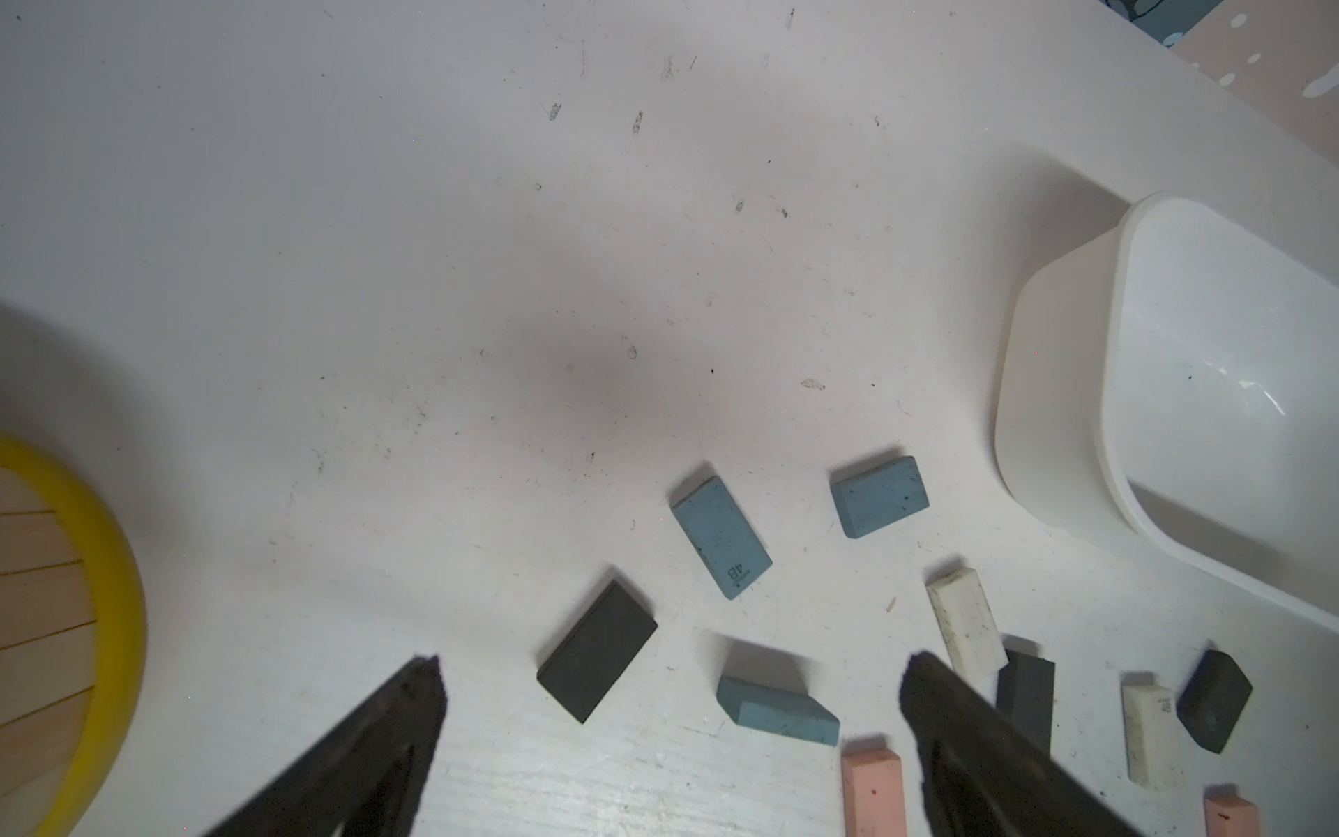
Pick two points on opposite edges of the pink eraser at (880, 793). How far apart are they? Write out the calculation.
Physical size: about 2.7 cm
Opposite edges: (844, 796), (903, 792)
Apparent size = sqrt((903 - 844)^2 + (796 - 792)^2) = 59 px
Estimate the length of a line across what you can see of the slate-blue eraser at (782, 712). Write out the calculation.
Physical size: about 4.9 cm
Opposite edges: (717, 697), (839, 726)
Apparent size = sqrt((839 - 717)^2 + (726 - 697)^2) = 125 px
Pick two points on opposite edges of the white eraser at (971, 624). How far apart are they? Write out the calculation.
Physical size: about 2.7 cm
Opposite edges: (942, 635), (992, 618)
Apparent size = sqrt((992 - 942)^2 + (635 - 618)^2) = 53 px
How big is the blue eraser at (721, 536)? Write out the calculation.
Physical size: about 4.5 cm
Opposite edges: (693, 491), (750, 582)
Apparent size = sqrt((750 - 693)^2 + (582 - 491)^2) = 107 px
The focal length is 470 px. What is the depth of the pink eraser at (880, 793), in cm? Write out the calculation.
Distance from the camera = focal length * physical size / apparent size = 470 * 2.7 / 59 = 21.5 cm
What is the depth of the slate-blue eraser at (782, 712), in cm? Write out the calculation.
Distance from the camera = focal length * physical size / apparent size = 470 * 4.9 / 125 = 18.4 cm
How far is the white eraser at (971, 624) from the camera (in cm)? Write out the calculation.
Distance from the camera = focal length * physical size / apparent size = 470 * 2.7 / 53 = 23.9 cm
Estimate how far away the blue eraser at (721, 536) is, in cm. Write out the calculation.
Distance from the camera = focal length * physical size / apparent size = 470 * 4.5 / 107 = 19.8 cm
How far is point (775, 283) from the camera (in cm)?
23.8
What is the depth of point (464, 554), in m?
0.188
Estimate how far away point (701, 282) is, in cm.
22.8
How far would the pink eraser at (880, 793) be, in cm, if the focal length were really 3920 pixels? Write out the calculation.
Distance from the camera = focal length * physical size / apparent size = 3920 * 2.7 / 59 = 179.4 cm
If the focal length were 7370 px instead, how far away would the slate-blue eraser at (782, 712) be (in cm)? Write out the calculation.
Distance from the camera = focal length * physical size / apparent size = 7370 * 4.9 / 125 = 288.9 cm
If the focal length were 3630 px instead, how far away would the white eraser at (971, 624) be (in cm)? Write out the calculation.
Distance from the camera = focal length * physical size / apparent size = 3630 * 2.7 / 53 = 184.9 cm
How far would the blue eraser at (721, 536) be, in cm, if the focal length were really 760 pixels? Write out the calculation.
Distance from the camera = focal length * physical size / apparent size = 760 * 4.5 / 107 = 32.0 cm
